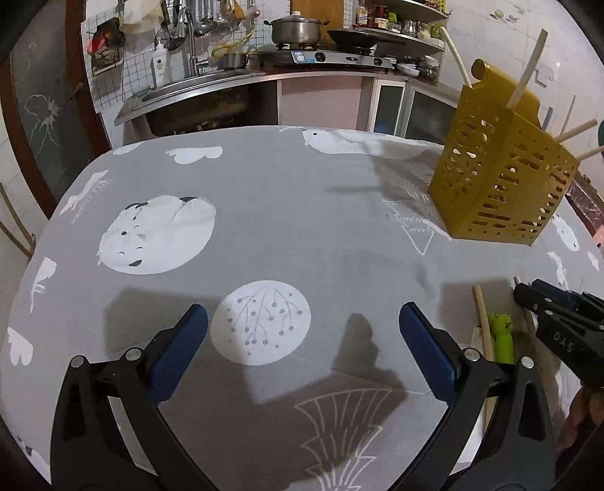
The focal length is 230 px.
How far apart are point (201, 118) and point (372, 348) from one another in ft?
3.06

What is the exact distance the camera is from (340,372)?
0.11 metres

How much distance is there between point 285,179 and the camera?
22.3 cm

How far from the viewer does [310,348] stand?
0.403 ft

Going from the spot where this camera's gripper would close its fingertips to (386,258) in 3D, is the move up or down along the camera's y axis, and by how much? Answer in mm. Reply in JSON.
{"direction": "up", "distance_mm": 22}

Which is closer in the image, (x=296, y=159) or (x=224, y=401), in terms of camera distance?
(x=224, y=401)

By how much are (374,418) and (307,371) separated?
0.05 metres

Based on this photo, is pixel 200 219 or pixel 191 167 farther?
pixel 191 167

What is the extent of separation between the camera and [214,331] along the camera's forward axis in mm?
126

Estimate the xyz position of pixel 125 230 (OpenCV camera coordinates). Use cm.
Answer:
(-16.2, -1.0, 17.0)

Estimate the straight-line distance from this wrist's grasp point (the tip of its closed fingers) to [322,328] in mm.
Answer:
21

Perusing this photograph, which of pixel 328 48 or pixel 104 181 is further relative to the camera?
pixel 328 48

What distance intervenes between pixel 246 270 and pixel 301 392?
0.09 m

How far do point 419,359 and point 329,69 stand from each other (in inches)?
44.20

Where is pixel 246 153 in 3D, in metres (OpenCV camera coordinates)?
(-0.065, -0.103, 0.256)

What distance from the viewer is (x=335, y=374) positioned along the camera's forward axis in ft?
0.37

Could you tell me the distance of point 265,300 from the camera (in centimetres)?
14.1

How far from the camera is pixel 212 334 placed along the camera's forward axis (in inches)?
4.88

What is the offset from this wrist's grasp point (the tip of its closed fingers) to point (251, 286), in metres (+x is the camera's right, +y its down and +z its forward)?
(-0.032, -0.005, 0.016)

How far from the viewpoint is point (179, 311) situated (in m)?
0.13

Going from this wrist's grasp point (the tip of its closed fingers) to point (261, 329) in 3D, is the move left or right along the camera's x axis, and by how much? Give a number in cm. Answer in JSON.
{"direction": "left", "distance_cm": 2.4}

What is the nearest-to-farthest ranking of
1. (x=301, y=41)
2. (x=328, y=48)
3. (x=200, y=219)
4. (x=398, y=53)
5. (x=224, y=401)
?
(x=224, y=401), (x=200, y=219), (x=301, y=41), (x=328, y=48), (x=398, y=53)

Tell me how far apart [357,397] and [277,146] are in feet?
0.87

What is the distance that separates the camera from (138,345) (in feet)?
0.36

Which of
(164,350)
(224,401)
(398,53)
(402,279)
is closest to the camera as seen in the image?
(164,350)

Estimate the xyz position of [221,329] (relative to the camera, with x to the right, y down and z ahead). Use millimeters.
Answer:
(-48, 53, 127)

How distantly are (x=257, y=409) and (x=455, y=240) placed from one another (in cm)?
20.5
